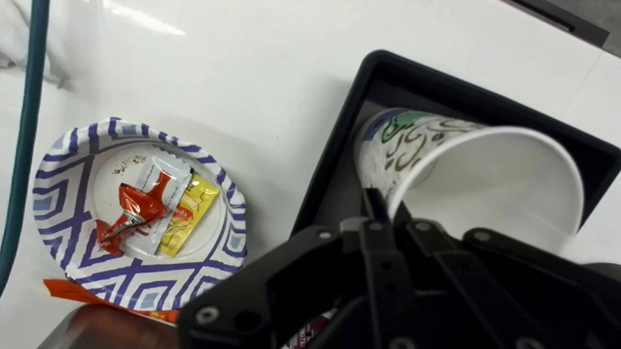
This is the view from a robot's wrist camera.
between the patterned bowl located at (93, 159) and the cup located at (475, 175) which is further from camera the patterned bowl
